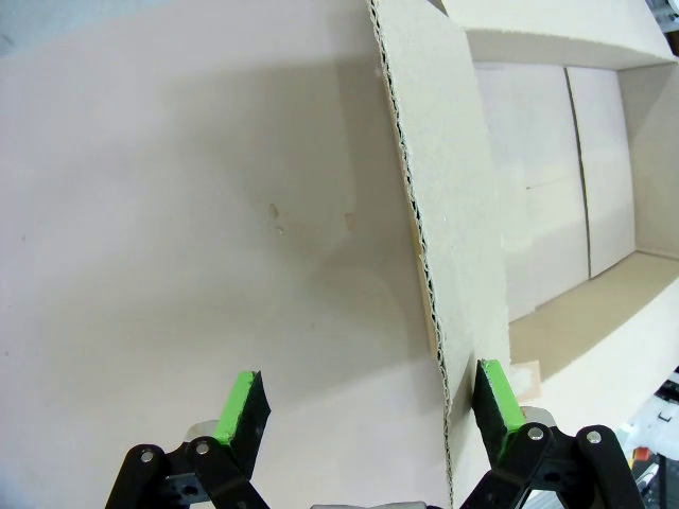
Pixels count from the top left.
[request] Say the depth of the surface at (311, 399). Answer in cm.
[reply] approx. 30.4 centimetres
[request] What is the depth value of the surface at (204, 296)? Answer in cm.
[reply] approx. 26.0 centimetres
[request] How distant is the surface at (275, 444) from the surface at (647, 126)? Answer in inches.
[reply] approx. 21.5 inches
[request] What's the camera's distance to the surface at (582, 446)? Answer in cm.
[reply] approx. 8.5 centimetres
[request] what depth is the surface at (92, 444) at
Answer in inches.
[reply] approx. 9.7 inches
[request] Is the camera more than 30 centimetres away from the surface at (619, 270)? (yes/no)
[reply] yes
